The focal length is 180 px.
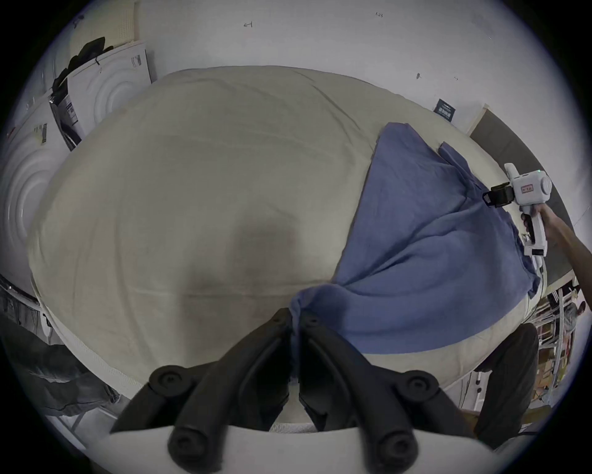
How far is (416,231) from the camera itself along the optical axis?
195 mm

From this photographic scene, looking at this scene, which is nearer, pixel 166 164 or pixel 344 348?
pixel 344 348

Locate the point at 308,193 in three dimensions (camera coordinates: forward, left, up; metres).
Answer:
(0.170, -0.012, 0.044)

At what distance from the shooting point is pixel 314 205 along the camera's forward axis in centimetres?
16.5

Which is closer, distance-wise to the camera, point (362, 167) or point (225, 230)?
point (225, 230)

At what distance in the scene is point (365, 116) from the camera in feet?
0.962

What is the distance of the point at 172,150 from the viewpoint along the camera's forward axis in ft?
0.600

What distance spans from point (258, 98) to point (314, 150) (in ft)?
0.688

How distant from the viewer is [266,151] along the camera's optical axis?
0.627ft

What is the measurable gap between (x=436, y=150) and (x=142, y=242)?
553 mm

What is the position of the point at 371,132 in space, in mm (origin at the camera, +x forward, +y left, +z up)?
(255, -133, 186)

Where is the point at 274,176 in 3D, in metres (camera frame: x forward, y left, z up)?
(0.174, 0.022, 0.063)

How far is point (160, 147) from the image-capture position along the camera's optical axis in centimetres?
18.5

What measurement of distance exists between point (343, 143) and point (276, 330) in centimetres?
23.9

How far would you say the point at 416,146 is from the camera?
252mm

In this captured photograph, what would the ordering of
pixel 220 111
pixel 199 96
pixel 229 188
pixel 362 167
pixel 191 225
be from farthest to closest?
pixel 199 96, pixel 220 111, pixel 362 167, pixel 229 188, pixel 191 225

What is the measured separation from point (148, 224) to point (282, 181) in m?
0.146

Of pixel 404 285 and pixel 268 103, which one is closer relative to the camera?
pixel 404 285

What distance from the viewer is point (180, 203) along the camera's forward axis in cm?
14.8

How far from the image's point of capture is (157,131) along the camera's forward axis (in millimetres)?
206

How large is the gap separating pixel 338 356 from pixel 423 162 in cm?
32.7

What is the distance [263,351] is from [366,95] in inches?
26.75

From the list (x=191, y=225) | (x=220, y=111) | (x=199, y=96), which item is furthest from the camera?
(x=199, y=96)
